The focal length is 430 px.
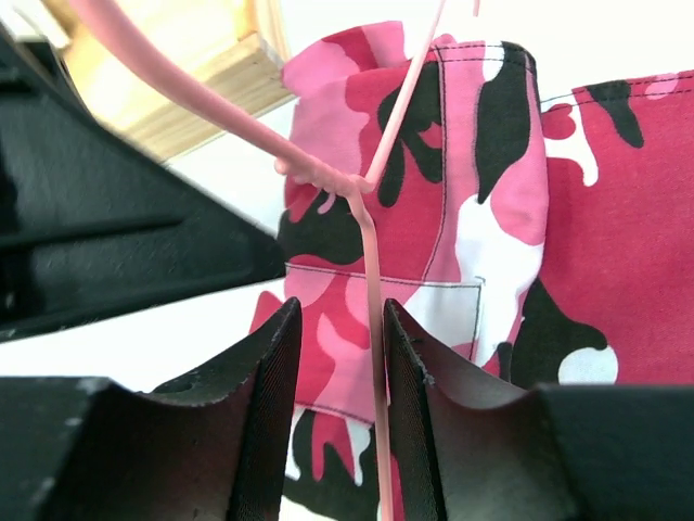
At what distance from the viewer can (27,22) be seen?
410 millimetres

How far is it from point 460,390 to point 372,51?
18.2 cm

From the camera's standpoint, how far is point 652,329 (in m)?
0.164

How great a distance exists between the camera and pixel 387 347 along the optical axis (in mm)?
148

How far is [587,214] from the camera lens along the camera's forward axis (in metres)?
0.183

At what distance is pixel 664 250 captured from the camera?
16.7cm

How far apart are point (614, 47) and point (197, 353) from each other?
32.2 cm

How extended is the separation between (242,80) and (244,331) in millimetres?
171

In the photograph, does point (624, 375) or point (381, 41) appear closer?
point (624, 375)

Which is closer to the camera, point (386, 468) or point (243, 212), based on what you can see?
point (386, 468)

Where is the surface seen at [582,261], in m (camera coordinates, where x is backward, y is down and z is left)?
(-0.182, 0.000, -0.101)

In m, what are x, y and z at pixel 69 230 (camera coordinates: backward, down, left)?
(-0.111, -0.008, 0.073)

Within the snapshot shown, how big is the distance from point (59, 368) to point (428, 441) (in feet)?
1.273

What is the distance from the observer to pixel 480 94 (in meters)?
0.184

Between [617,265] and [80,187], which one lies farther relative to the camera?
[617,265]

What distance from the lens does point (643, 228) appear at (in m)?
0.172

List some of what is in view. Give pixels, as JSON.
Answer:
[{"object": "hanger", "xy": [373, 281]}]

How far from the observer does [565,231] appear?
0.612 feet
